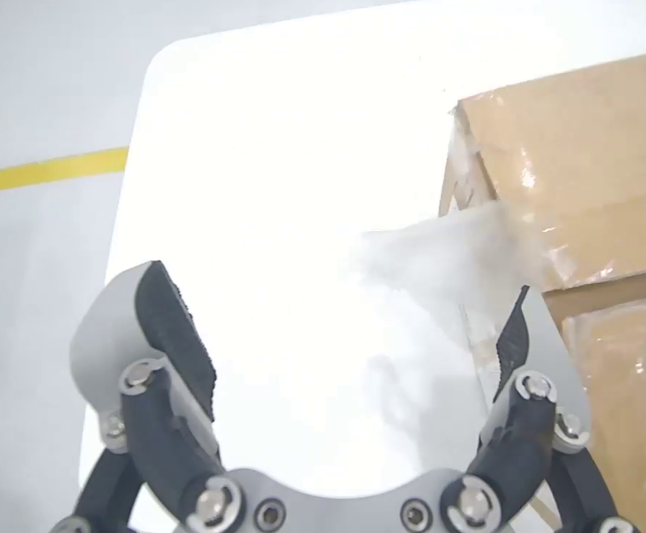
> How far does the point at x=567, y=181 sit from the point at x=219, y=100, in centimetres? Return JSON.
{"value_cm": 41.1}
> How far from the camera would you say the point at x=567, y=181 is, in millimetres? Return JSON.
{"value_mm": 158}
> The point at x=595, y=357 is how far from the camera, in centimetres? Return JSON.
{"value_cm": 13.8}
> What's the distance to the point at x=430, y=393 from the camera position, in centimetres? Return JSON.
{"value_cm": 29.9}
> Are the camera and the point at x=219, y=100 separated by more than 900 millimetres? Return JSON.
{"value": false}
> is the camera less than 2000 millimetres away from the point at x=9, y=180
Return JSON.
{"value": true}
